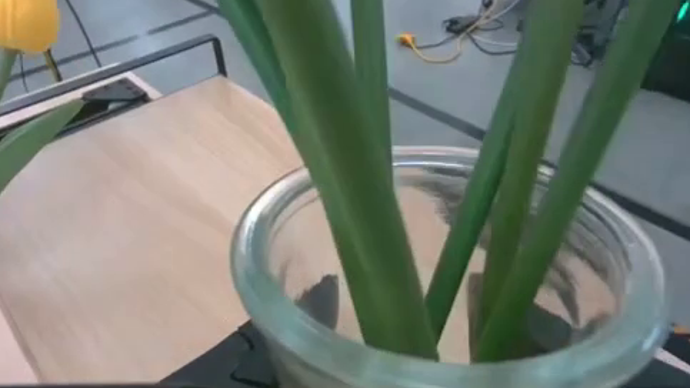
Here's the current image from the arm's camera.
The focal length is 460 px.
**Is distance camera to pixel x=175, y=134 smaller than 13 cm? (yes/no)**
no

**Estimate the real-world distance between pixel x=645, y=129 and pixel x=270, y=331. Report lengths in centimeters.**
245.7 cm

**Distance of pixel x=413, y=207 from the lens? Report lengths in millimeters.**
108 mm

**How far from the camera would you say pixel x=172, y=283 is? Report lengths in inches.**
8.9 in

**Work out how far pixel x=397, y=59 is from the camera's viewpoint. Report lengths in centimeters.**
255.9 cm

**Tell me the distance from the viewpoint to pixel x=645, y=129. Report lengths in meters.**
2.073 m

